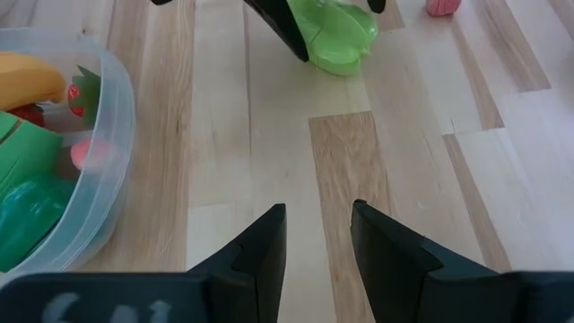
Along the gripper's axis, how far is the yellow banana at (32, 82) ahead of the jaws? 94 mm
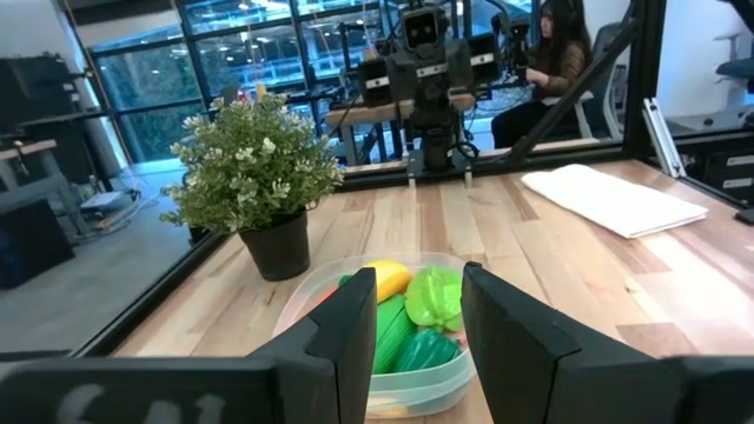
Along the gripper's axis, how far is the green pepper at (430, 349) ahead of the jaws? 124 mm
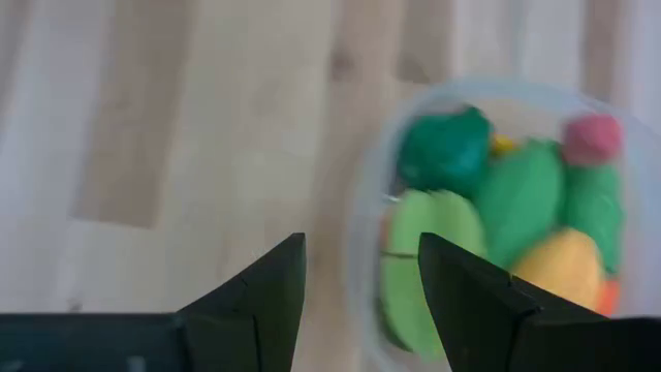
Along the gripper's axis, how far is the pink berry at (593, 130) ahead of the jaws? 74 mm
